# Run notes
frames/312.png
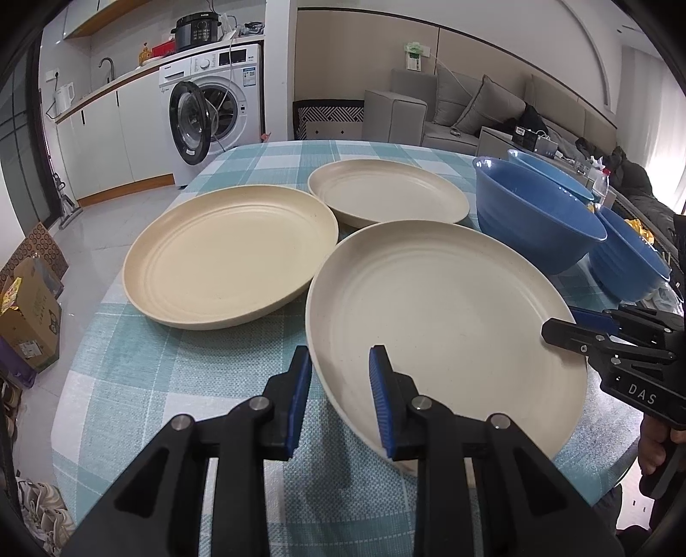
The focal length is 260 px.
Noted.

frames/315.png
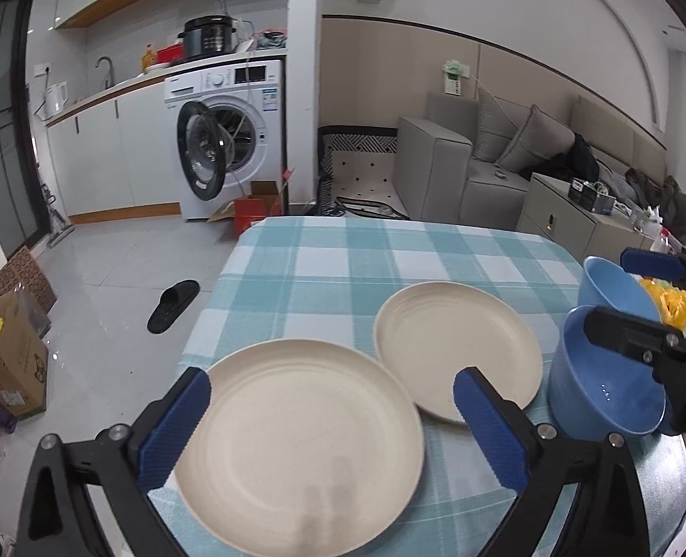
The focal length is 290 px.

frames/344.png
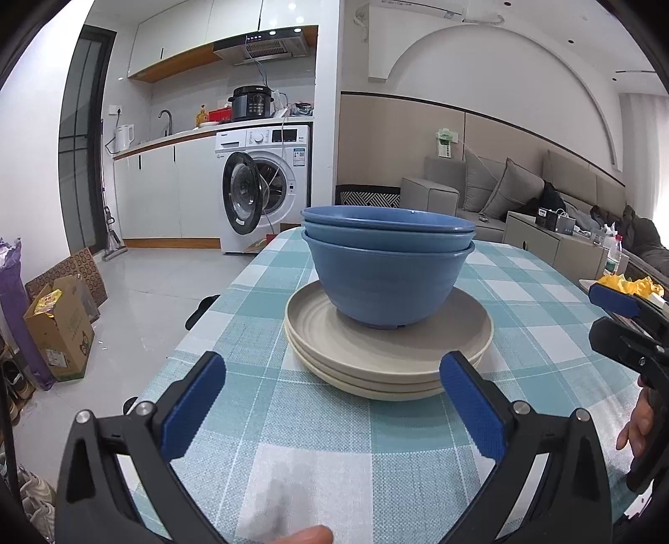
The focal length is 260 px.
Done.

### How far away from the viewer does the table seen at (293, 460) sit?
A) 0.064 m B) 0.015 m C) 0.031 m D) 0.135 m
D)

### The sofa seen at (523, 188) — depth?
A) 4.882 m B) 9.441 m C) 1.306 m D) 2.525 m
C)

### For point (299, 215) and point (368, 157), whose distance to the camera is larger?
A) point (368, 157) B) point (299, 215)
A)

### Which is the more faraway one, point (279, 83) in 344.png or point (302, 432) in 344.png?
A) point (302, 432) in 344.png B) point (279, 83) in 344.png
B)

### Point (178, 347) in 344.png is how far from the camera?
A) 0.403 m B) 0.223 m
B)

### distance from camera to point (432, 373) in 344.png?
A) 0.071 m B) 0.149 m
B)

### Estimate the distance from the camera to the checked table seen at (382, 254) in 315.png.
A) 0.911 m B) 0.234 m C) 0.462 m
C)

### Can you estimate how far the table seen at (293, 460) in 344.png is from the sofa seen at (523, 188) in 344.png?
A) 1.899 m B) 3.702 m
A)

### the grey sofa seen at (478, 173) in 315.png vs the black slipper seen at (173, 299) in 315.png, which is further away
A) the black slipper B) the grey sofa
B)

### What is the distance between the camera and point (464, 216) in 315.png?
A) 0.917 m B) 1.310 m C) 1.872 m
B)

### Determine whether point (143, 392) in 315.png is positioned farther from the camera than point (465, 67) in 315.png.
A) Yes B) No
B)

